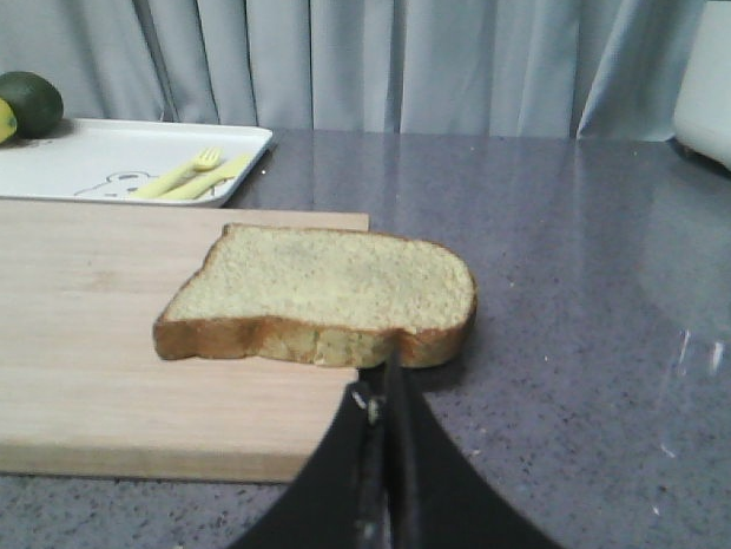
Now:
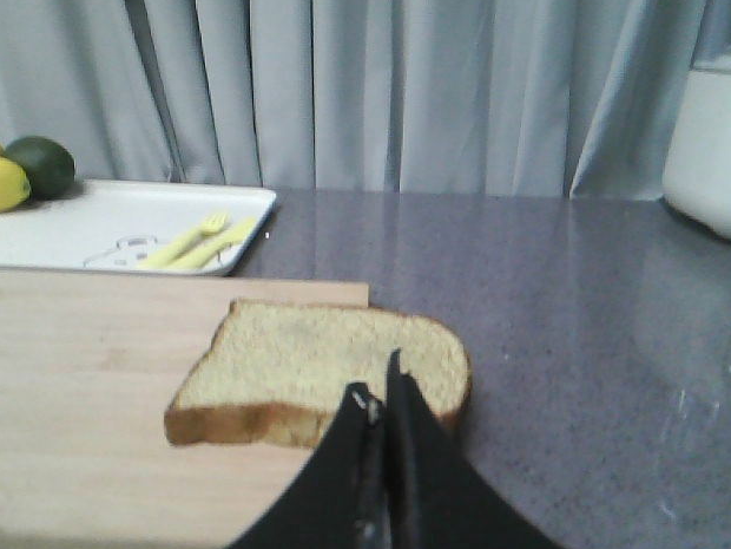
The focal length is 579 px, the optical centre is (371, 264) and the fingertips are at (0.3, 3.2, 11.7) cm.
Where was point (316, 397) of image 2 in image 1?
[314, 311]
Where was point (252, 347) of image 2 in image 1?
[247, 267]
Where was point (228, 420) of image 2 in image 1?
[220, 334]
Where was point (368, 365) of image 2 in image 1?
[368, 284]
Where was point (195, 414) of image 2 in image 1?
[185, 327]
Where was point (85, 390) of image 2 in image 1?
[71, 308]
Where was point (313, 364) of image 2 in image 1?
[310, 282]
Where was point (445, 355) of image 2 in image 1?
[449, 276]
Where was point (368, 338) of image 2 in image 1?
[368, 259]
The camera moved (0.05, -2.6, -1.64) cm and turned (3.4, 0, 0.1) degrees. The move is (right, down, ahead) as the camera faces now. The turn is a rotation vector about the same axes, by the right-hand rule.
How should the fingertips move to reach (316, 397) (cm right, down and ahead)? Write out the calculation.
Same point in image 1: (314, 311)
Lens distortion: small
With the camera's turn undone = (314, 311) rotated by (-3.4, 0, -0.1) degrees = (314, 346)
Shift in y = 346 − 397 = -51 px
Pixels from centre = 346 − 264 = 82 px
Depth = (focal length × move down − pixels from centre × move ahead) ÷ shift = (579 × (-2.6) − 82 × (-1.64)) ÷ (-51) = (-1505.4 − (-134.48)) ÷ (-51) = -1370.92 ÷ (-51) = 26.9 cm
Right of the camera = (x − centre x) × depth ÷ focal length = (316 − 371) × 26.9 ÷ 579 = -2.6 cm
Down from the camera = (y − centre y) × depth ÷ focal length = (397 − 264) × 26.9 ÷ 579 = 6.2 cm
Offset = (right, down, depth) − fingertips = (-2.6, 6.2, 26.9) − (0.3, 3.2, 11.7) = (-2.9, 3.0, 15.2) cm
Would the fingertips close on that exact spot? no
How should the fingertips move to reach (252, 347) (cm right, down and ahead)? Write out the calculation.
Same point in image 1: (247, 267)
Lens distortion: small
With the camera's turn undone = (247, 267) rotated by (-3.4, 0, -0.1) degrees = (247, 302)
Shift in y = 302 − 347 = -45 px
Pixels from centre = 302 − 264 = 38 px
Depth = (focal length × move down − pixels from centre × move ahead) ÷ shift = (579 × (-2.6) − 38 × (-1.64)) ÷ (-45) = (-1505.4 − (-62.32)) ÷ (-45) = -1443.08 ÷ (-45) = 32.1 cm
Right of the camera = (x − centre x) × depth ÷ focal length = (252 − 371) × 32.1 ÷ 579 = -6.6 cm
Down from the camera = (y − centre y) × depth ÷ focal length = (347 − 264) × 32.1 ÷ 579 = 4.6 cm
Offset = (right, down, depth) − fingertips = (-6.6, 4.6, 32.1) − (0.3, 3.2, 11.7) = (-6.9, 1.4, 20.4) cm
Would the fingertips close on that exact spot? no
